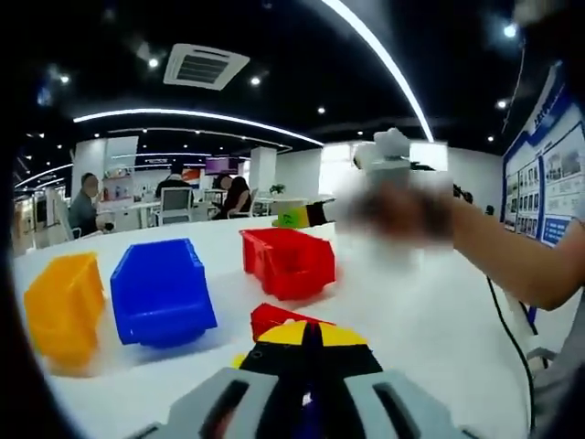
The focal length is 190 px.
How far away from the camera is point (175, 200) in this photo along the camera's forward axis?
2023 millimetres

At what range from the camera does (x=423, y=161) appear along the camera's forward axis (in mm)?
3832

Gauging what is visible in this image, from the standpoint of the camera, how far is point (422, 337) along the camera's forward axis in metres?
0.188

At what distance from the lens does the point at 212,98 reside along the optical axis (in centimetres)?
245.3

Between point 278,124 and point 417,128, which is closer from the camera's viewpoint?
point 417,128

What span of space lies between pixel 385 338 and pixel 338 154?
5.511m

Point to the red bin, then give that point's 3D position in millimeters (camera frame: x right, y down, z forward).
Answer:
(286,261), at (-40, 51, 391)

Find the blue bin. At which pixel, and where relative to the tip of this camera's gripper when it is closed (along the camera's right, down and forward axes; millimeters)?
[163, 291], offset (-225, 37, 112)

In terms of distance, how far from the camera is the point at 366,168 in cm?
20.5

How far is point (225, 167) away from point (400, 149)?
3.141m

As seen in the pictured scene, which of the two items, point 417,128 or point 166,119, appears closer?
point 166,119

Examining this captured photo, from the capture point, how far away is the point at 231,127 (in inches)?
156.24

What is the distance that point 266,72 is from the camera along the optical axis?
6.579 ft

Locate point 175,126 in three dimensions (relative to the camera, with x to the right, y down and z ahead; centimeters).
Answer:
(-307.9, -259.3, 322.5)

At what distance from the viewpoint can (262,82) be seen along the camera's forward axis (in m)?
2.265

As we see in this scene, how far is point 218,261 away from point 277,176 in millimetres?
6022

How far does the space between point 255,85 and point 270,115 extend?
4.057ft

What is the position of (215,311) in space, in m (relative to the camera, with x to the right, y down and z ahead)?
(-0.124, 0.102, 0.227)

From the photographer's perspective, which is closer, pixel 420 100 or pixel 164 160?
pixel 420 100

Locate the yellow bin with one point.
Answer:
(64, 311)
